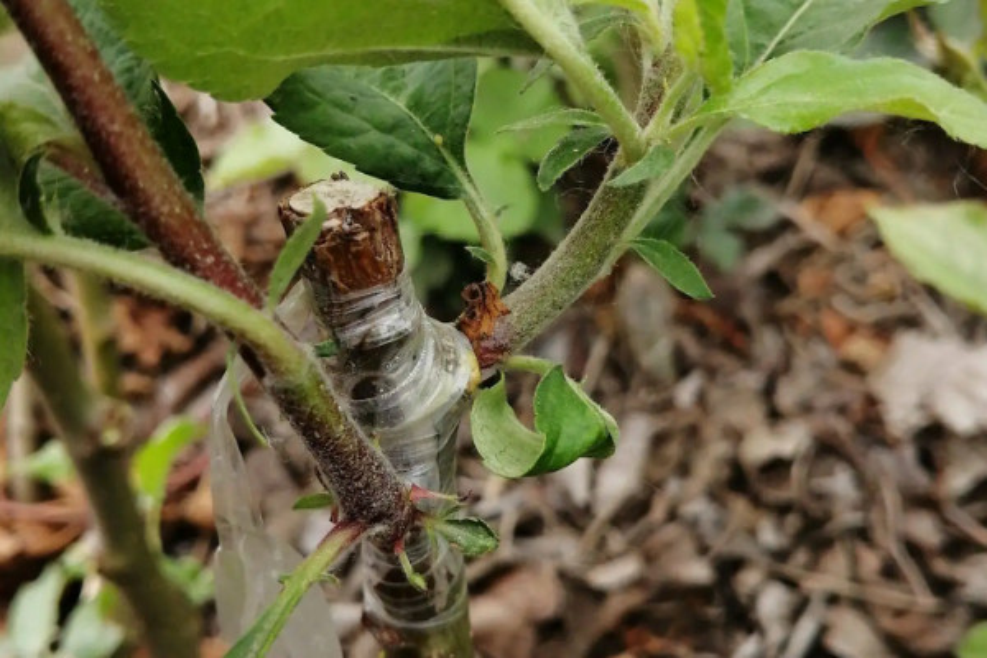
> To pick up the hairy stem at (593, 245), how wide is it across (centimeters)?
around 0.6 centimeters
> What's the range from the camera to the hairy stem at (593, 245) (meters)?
around 0.181 meters
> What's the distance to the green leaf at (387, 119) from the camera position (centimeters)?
around 18.9 centimeters
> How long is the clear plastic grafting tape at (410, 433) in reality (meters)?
around 0.042 meters
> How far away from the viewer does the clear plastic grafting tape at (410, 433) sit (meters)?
around 0.186 meters
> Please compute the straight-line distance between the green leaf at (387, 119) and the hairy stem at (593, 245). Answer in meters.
around 0.031 meters
